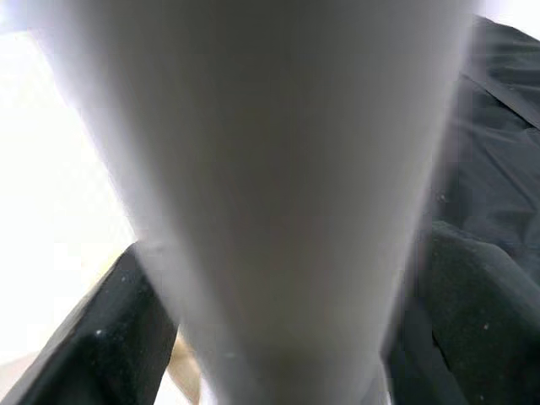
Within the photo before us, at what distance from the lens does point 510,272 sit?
67 millimetres

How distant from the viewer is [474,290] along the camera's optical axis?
0.07 meters

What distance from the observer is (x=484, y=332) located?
0.223 ft

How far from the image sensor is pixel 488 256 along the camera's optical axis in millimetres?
70

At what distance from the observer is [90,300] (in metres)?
0.06

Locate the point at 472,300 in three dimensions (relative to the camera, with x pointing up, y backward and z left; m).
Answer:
(-0.021, -0.071, -0.042)

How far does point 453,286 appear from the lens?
0.07 meters

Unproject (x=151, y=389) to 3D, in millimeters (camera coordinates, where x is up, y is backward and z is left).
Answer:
(-40, -70, 25)

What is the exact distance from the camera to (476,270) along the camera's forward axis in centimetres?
7.1

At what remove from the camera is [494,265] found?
6.9cm

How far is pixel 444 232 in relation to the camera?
0.264ft

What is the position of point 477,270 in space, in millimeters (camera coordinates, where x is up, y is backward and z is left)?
(-15, -70, -43)
